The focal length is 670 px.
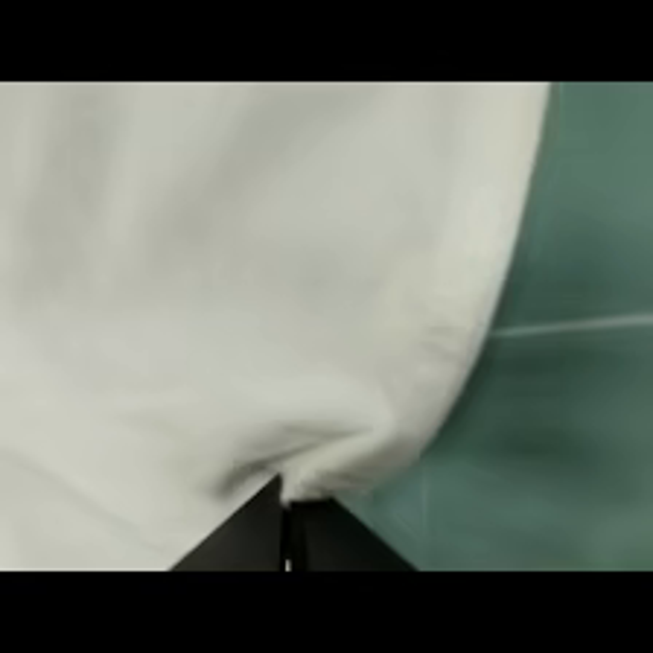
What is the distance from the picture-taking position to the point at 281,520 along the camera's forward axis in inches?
6.29

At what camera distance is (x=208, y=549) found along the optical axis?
0.459 feet

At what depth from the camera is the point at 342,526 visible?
5.93 inches

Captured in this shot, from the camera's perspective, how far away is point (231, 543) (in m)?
0.14

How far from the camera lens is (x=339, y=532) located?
149mm
